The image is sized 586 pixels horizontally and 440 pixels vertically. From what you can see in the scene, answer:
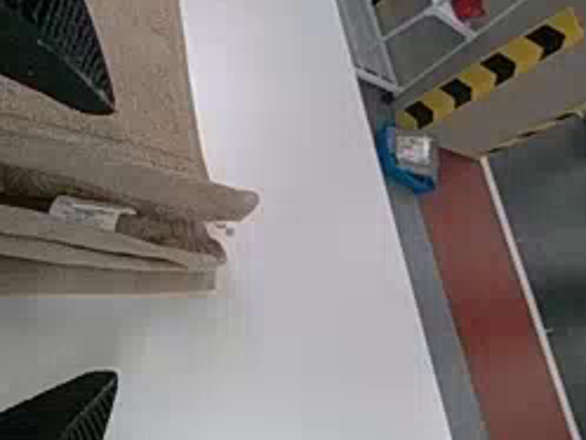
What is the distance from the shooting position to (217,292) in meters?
0.273

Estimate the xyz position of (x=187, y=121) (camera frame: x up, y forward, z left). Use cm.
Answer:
(5.3, 28.1, 5.7)

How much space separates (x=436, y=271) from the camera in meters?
2.086

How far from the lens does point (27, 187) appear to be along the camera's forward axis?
0.679 ft

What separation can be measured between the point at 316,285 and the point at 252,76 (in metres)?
0.154

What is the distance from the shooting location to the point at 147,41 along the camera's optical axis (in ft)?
0.903

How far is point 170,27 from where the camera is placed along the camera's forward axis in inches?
11.26

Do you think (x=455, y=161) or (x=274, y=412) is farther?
(x=455, y=161)

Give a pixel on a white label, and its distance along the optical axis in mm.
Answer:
[90,212], 209 mm

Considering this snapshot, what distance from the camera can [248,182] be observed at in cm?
32.0

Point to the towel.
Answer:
(147, 67)

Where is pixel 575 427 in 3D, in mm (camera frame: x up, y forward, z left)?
(-1071, 2514, -1459)

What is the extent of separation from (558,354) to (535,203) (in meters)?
1.086

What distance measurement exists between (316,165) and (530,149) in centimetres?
387.1

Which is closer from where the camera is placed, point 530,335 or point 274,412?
point 274,412

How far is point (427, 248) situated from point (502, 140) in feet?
3.040

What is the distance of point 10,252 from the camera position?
0.629ft

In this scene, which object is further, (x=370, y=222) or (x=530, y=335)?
(x=530, y=335)

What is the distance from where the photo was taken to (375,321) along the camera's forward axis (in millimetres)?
350
